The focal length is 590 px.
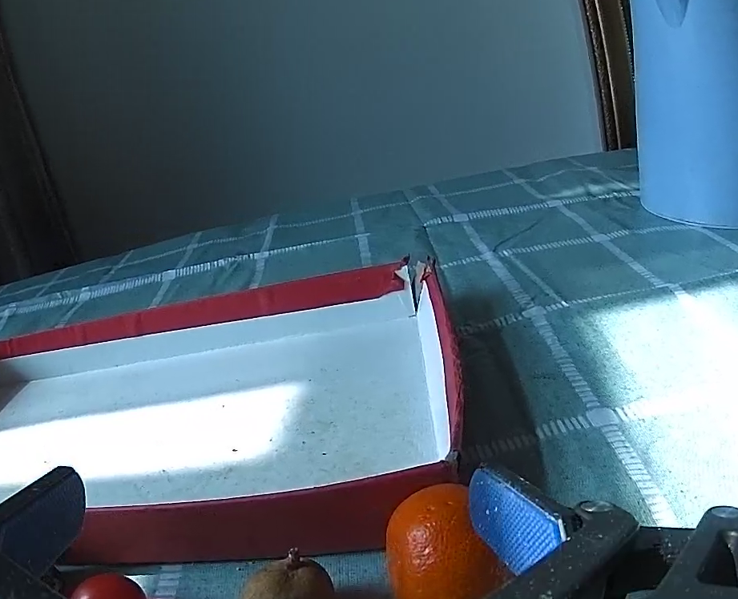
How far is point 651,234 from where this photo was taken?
1.404ft

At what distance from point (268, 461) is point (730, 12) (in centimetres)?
44.7

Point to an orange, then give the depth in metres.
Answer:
(433,555), 0.147 metres

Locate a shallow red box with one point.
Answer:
(252, 520)

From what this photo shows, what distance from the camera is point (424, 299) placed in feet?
1.138

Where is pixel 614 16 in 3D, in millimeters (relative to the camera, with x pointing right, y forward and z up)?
(417, 854, 462)

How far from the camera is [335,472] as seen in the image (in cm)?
24.4

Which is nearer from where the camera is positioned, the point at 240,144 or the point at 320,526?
the point at 320,526

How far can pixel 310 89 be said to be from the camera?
1.110 meters

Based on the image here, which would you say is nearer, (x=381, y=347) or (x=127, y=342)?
(x=381, y=347)

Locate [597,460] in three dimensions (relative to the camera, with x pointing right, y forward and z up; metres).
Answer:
(0.090, 0.215, -0.060)

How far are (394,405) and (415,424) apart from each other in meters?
0.020

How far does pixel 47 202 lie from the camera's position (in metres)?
1.278

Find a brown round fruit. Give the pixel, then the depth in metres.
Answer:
(286, 598), 0.161 metres

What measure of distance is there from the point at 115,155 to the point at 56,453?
1.104 m

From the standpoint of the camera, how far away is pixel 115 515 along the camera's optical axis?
0.196 metres

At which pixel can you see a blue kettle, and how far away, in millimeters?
(705, 84), 390 millimeters

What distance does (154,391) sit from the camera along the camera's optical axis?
33.3 centimetres

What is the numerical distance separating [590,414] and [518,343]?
7.3 centimetres

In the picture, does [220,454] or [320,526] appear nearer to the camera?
[320,526]

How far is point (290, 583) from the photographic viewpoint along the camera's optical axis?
0.164 meters
